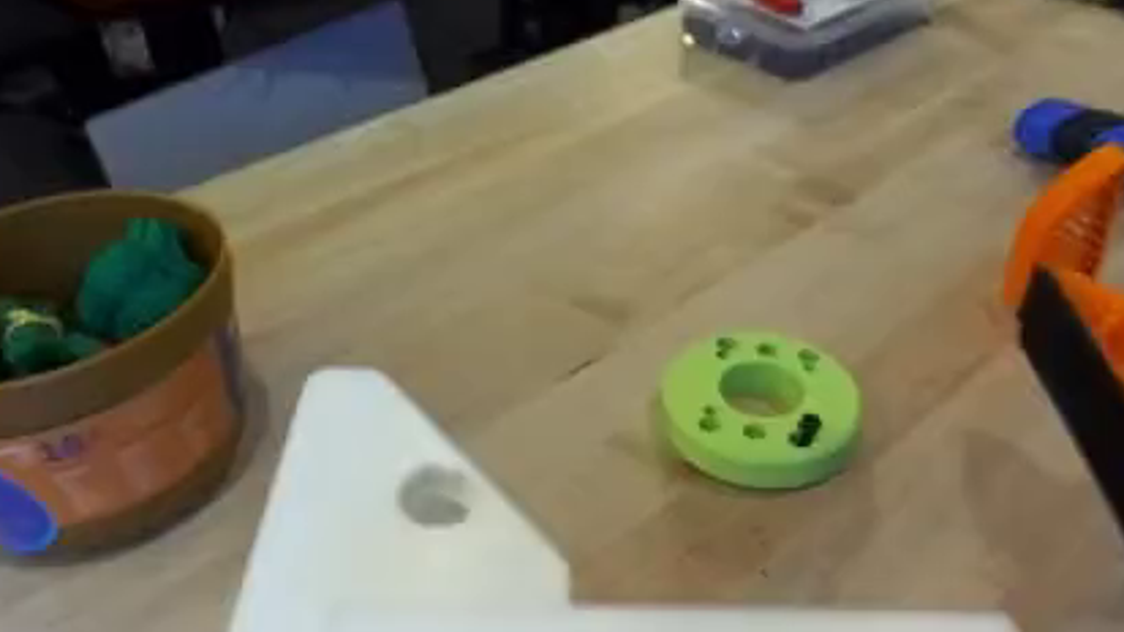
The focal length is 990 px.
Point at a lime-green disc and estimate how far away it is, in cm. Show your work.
Position in the image: (760, 399)
Edge pixels: (659, 409), (858, 409)
Span in the image = 858 − 659 = 199 px
Physical span ≈ 8.6 cm
Distance = focal length × physical span / span in the image = 990 × 8.6 / 199 = 42.8 cm
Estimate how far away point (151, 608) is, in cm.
38.0
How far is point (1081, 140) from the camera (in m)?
0.62
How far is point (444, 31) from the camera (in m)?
3.34
